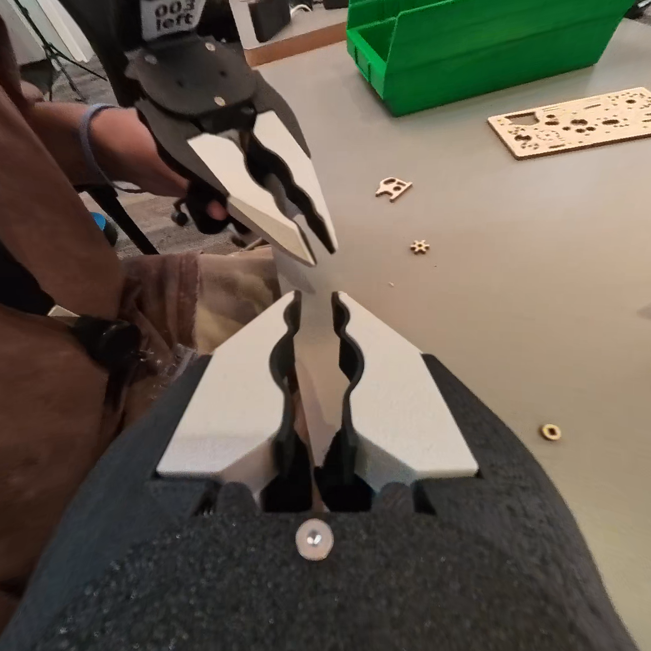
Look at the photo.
The image puts the green bin at pixel 470,37 at a depth of thirty-five centimetres.
The camera sees the small gear at pixel 419,247 at a depth of twenty-seven centimetres.
From where the picture was taken, pixel 602,147 is about thirty-one centimetres away.
Looking through the camera, the punched-out wooden sheet at pixel 586,122 is about thirty-four centimetres away.
Comparing pixel 488,358 with pixel 195,377, the nearer to the camera is pixel 195,377.
